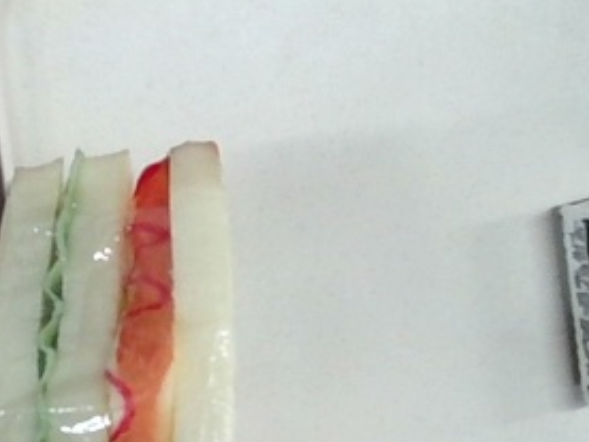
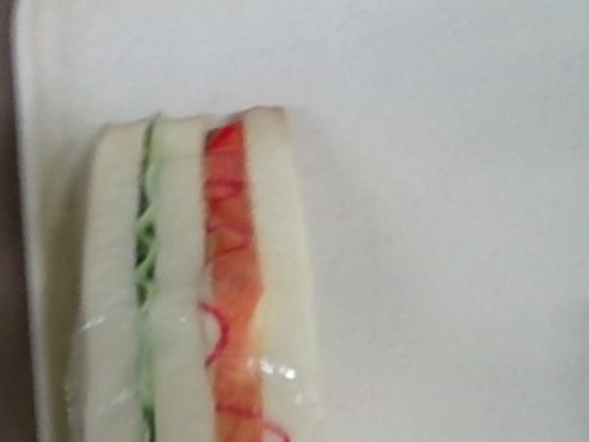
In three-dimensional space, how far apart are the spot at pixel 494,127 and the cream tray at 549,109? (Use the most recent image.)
1.6 cm
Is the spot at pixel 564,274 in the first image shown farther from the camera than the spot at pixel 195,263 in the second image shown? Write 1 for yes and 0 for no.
1
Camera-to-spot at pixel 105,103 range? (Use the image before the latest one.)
26.7 cm
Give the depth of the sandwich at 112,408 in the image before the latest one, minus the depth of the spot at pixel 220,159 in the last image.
-4.7 cm
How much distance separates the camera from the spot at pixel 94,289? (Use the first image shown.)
15.6 cm
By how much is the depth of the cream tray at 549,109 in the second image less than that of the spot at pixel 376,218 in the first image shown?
5.6 cm
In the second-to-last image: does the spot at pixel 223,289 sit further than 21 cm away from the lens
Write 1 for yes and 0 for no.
0
